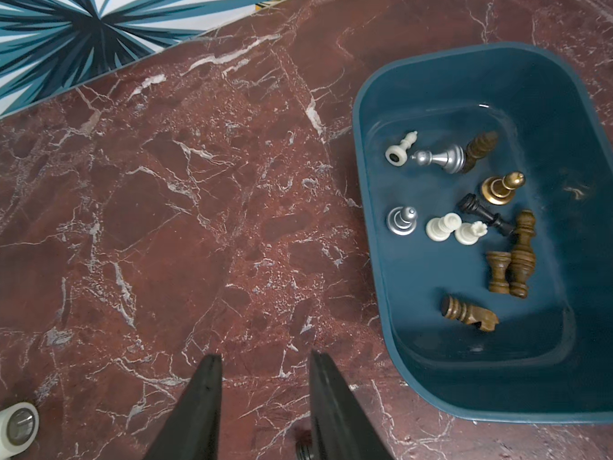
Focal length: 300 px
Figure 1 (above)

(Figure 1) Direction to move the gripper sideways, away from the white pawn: left.
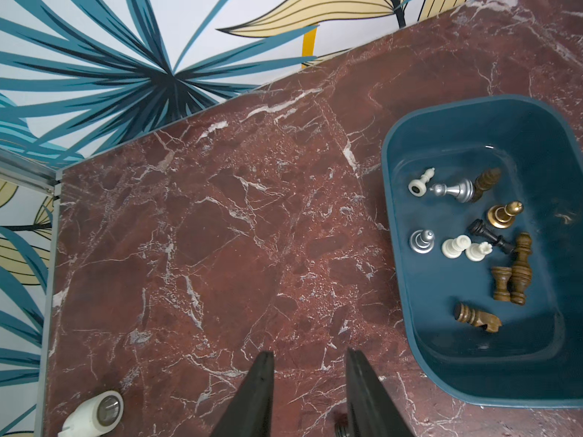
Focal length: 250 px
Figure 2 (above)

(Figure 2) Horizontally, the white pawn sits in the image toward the right.
